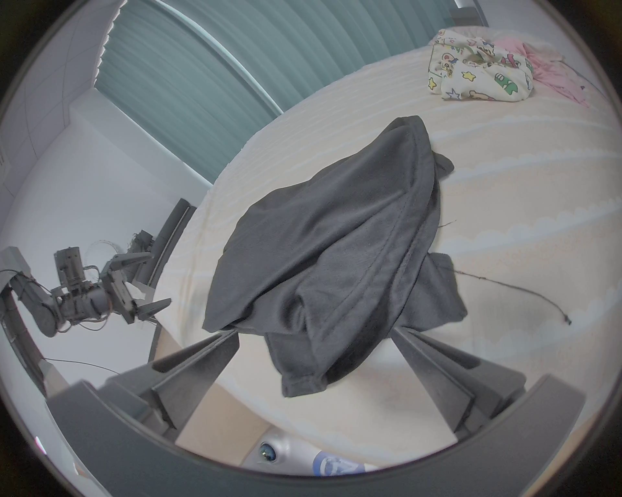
Between the spot at pixel (x=351, y=140) and the spot at pixel (x=353, y=281), which is at greater depth? -> spot at pixel (x=351, y=140)
What is the true 3D distance from the spot at pixel (x=392, y=369) to the spot at pixel (x=387, y=140)? Answer in centimeters. Leave out the unit. -> 19.6
Which one is less deep in the scene, the spot at pixel (x=387, y=140) or the spot at pixel (x=176, y=320)? -> spot at pixel (x=387, y=140)
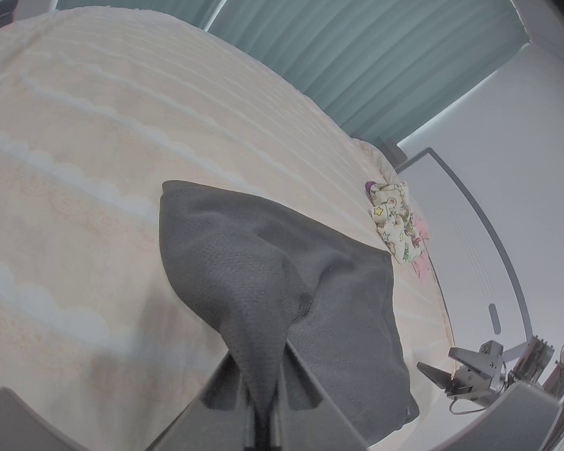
Between the spot at pixel (x=185, y=180) and the spot at pixel (x=411, y=177), which is at greater depth? -> spot at pixel (x=411, y=177)
What is the true 3D distance from the spot at pixel (x=330, y=271) to the spot at pixel (x=195, y=134)? Answer in centimeters. Leave out the unit. -> 19.4
Which one is less deep in the scene, the spot at pixel (x=405, y=196) or the spot at pixel (x=168, y=106)? -> spot at pixel (x=168, y=106)
